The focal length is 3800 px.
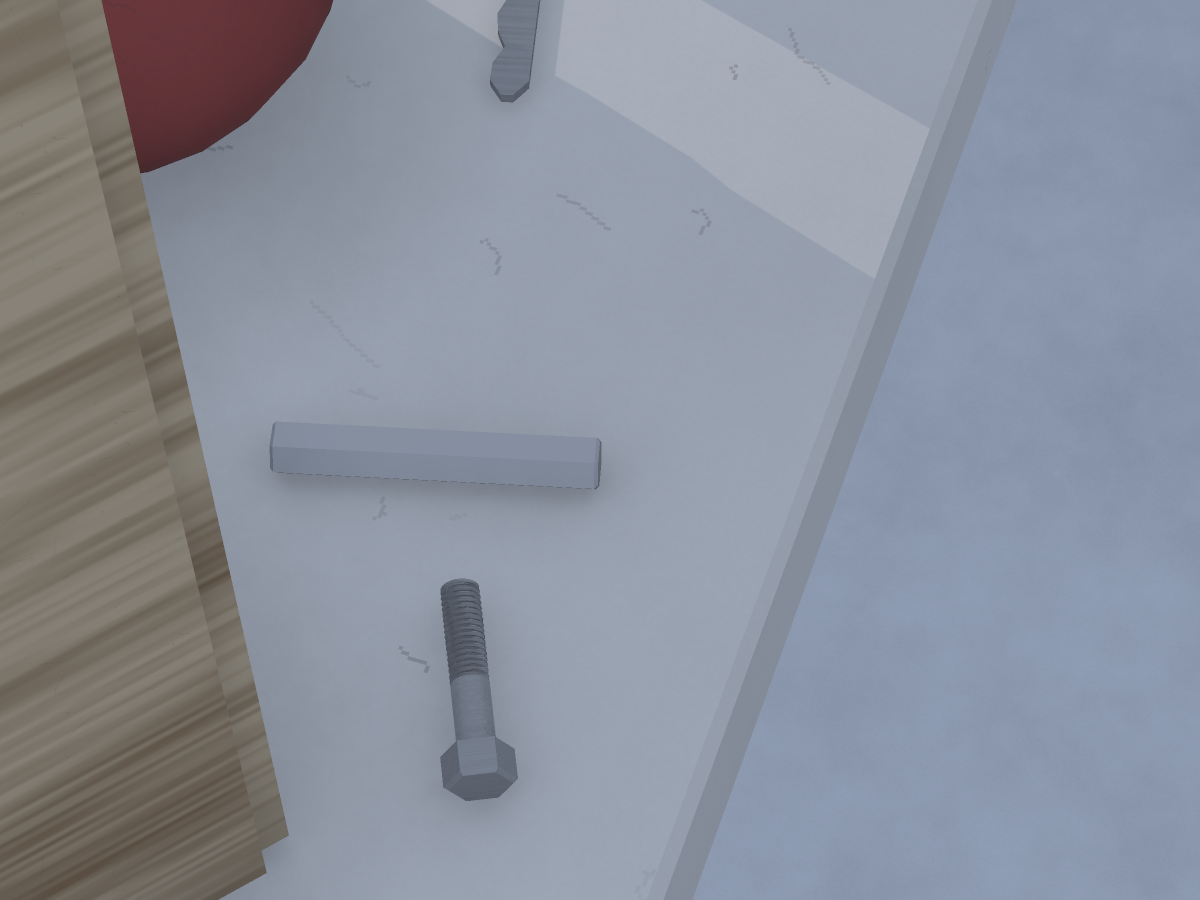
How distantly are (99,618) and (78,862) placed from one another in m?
0.06

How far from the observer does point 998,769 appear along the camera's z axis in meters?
1.58

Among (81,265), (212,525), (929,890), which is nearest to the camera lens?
(81,265)

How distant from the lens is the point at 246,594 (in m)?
0.57

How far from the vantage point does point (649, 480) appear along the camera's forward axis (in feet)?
1.89

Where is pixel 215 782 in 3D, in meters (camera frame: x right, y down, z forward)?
(-0.052, 0.045, 0.515)

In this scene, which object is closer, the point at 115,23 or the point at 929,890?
the point at 115,23

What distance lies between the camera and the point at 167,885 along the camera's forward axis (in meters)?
0.53

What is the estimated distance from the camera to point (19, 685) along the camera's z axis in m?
0.47

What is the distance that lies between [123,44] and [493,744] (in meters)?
0.12

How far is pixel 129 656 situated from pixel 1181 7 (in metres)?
1.37

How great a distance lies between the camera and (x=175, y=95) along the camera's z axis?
56.7 centimetres

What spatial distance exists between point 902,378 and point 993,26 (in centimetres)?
105.0

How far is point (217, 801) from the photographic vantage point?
52.0 cm

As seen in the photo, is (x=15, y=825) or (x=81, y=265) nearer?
(x=81, y=265)

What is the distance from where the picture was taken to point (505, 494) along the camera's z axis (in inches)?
22.71

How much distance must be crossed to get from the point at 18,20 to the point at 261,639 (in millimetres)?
205

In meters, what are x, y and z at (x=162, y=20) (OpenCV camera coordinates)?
(-0.064, -0.063, 0.557)

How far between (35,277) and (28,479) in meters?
0.04

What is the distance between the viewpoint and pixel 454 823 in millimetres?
548

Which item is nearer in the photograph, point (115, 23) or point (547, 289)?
point (115, 23)

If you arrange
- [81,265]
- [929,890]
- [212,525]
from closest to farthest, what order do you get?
[81,265]
[212,525]
[929,890]

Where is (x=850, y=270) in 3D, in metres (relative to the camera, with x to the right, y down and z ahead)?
(0.039, -0.028, 0.596)
